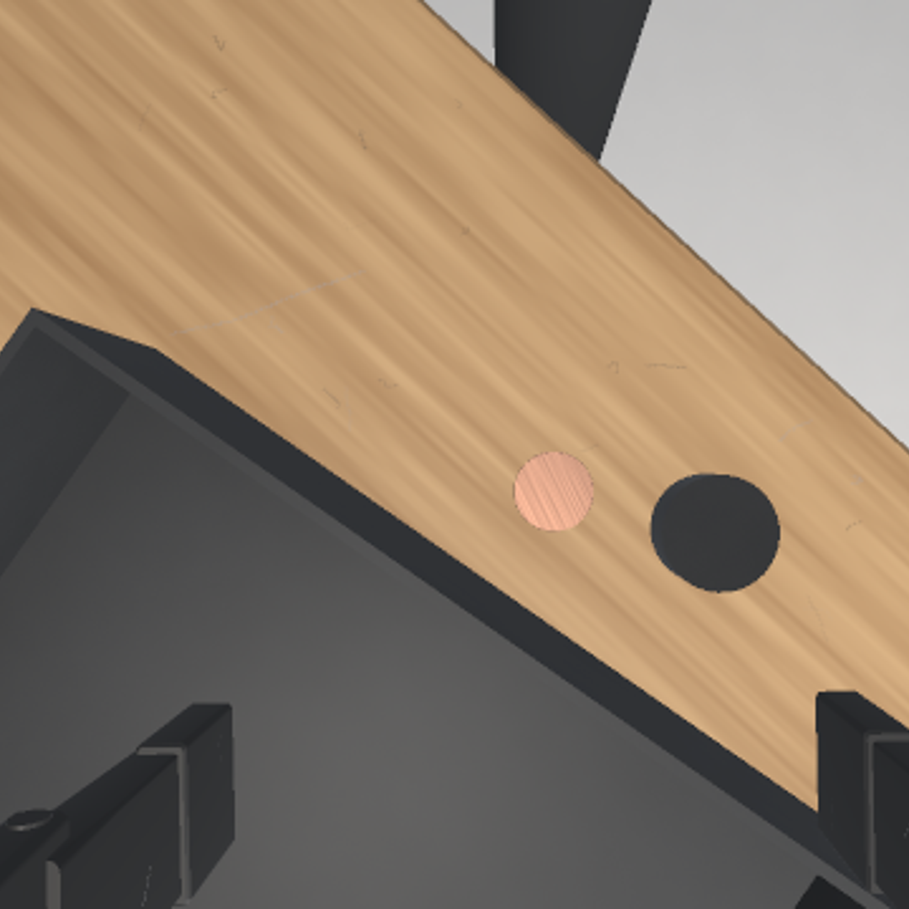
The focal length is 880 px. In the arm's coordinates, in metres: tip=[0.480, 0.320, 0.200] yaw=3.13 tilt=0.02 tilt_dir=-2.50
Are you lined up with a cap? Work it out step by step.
Cap: pixel (715, 531)
Spot straight below the gripper: (514, 635)
Error right in the image ≈ 0.058 m
Error up in the image ≈ 0.031 m
Image right, in the arm's axes = (cos(yaw), sin(yaw)) = (cos(3.13), sin(3.13)) = (-1.000, 0.012)
Image up, in the arm's axes = (-sin(yaw), cos(yaw)) = (-0.012, -1.000)
Move = error right × image right + error up × image up = 0.058 × (-1.000, 0.012) + 0.031 × (-0.012, -1.000) = (-0.058, -0.030) m
Goal = tip + move = (0.480, 0.320) + (-0.058, -0.030) = (0.422, 0.290) m
Distance to move = √((-0.058)² + (-0.030)²) = 0.065 m
Lined up (within 0.02 m)? 0.065 ≥ 0.02, so no
